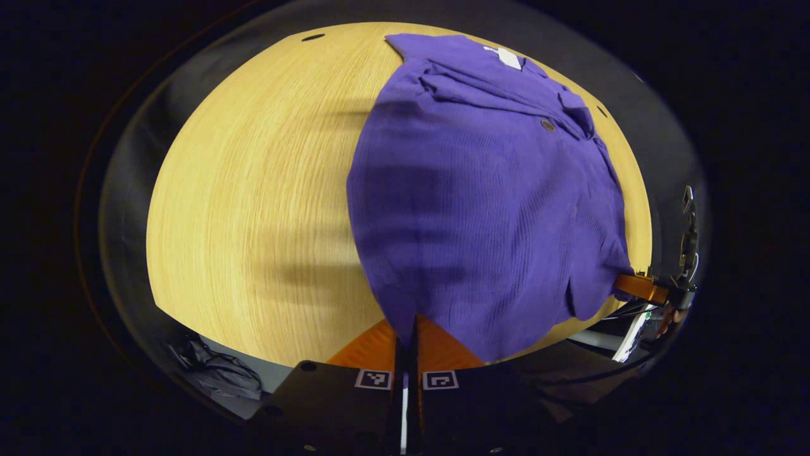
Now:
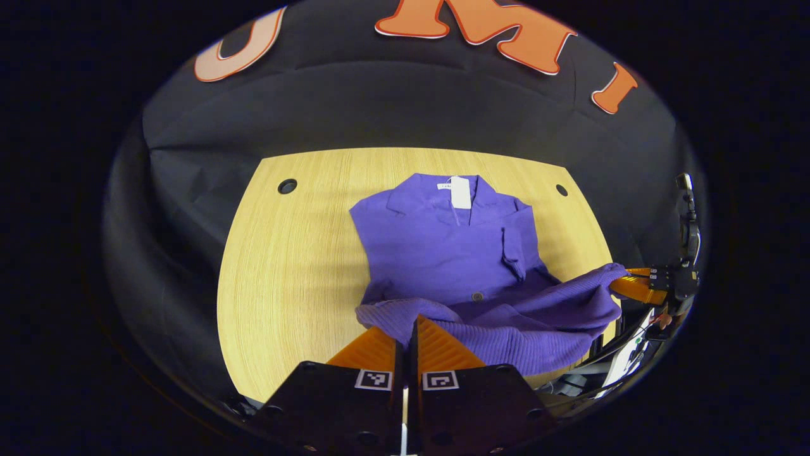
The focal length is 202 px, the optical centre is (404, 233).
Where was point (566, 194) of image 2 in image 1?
[607, 117]
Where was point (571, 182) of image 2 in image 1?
[609, 115]
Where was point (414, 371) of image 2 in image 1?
on the gripper
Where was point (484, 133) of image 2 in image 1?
[530, 34]
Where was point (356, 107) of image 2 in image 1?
out of view
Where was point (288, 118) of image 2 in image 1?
out of view
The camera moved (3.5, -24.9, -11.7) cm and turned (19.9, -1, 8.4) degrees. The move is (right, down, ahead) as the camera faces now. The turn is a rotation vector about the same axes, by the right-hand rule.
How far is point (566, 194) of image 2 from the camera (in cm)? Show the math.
Same point in image 1: (607, 117)
Lens distortion: too large to triangulate
Depth ≈ 53.9 cm
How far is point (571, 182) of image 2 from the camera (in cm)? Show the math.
Same point in image 1: (609, 115)
Lens distortion: too large to triangulate
Depth ≈ 57.1 cm
